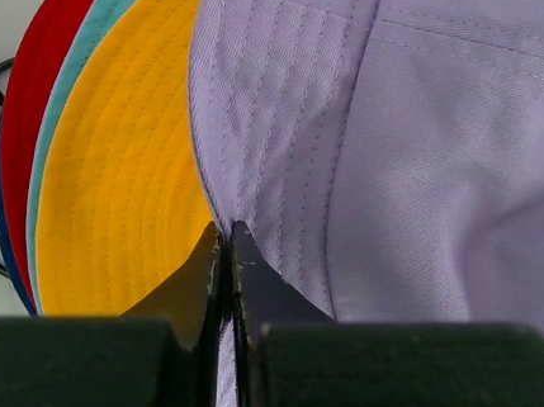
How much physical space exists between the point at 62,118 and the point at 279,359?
0.156 m

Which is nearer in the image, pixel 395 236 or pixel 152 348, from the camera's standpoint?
pixel 152 348

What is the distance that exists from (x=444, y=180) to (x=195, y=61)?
0.080 metres

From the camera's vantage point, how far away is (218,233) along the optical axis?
134 mm

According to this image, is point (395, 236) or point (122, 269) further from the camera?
point (122, 269)

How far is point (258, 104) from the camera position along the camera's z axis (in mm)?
147

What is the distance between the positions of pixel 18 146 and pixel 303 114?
0.110 m

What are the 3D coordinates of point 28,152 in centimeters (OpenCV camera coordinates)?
(-9.3, -1.9, 18.1)

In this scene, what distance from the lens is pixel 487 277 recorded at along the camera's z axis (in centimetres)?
15.5

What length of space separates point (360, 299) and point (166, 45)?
0.359 feet

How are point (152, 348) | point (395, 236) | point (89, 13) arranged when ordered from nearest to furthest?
point (152, 348), point (395, 236), point (89, 13)

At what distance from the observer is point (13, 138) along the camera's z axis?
17.9 cm

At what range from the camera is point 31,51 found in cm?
18.2

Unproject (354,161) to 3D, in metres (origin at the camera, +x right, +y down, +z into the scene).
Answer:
(0.024, -0.013, 0.148)

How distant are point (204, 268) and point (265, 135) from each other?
0.186 ft

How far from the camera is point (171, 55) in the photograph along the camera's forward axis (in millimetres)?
175

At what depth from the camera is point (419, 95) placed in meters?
0.149

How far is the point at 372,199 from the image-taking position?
14.8 centimetres

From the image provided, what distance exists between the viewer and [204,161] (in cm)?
13.8

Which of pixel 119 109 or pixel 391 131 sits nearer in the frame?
pixel 391 131

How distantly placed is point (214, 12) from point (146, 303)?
0.092 metres

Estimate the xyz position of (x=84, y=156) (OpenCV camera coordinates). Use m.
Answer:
(-0.067, -0.017, 0.173)

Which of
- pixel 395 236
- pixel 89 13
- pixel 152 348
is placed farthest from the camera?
pixel 89 13
